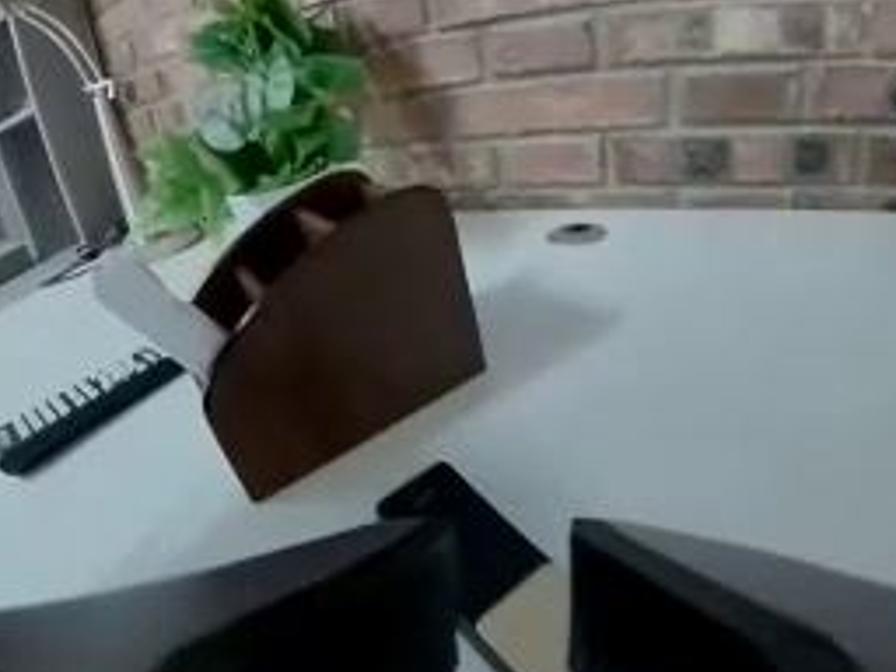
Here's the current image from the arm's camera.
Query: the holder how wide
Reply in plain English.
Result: The holder measures 143mm across.
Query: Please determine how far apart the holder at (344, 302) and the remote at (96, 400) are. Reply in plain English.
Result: Between the holder at (344, 302) and the remote at (96, 400), the distance is 234mm.
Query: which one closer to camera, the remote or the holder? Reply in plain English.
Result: Of the two, the remote and the holder, the one nearest the camera is the holder.
